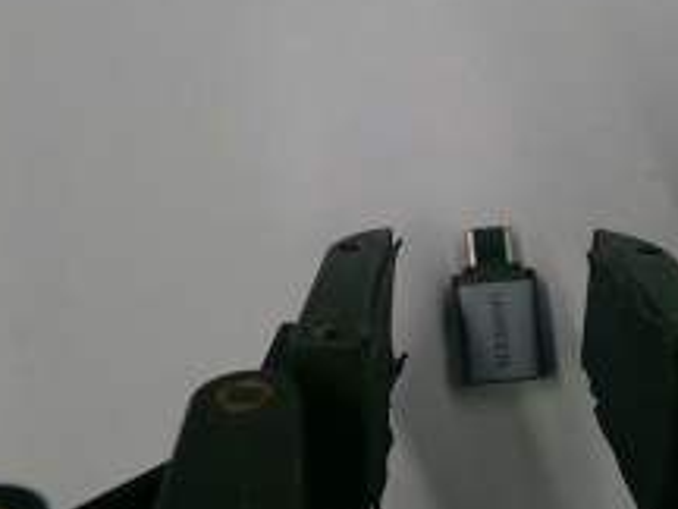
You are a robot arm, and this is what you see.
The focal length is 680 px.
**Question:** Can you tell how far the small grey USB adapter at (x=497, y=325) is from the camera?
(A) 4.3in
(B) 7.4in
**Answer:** A

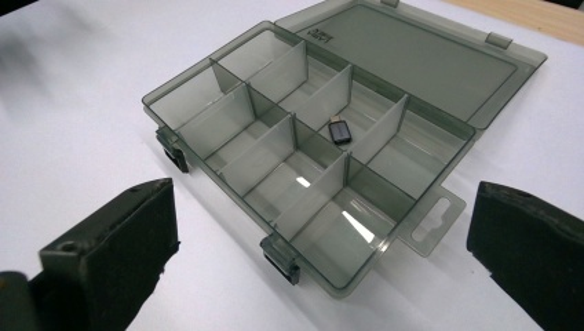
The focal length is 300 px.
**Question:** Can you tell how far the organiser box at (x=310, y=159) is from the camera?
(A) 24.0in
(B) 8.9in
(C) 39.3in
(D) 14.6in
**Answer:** B

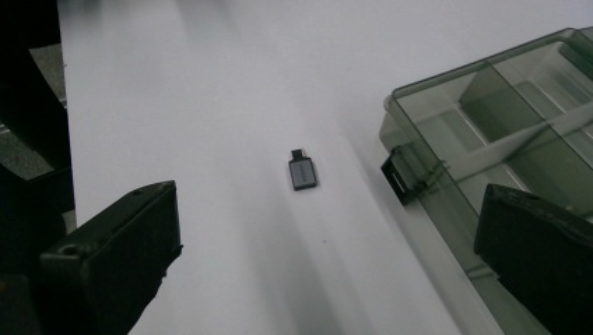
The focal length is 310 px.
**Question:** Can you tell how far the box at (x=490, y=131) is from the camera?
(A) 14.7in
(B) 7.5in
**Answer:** B

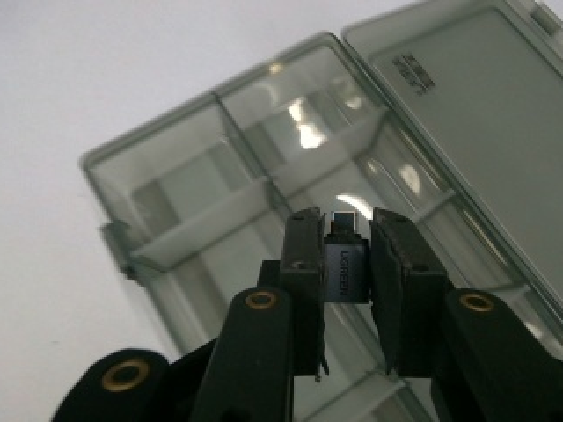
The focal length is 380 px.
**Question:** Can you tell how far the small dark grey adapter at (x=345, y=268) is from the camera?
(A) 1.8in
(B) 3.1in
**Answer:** B

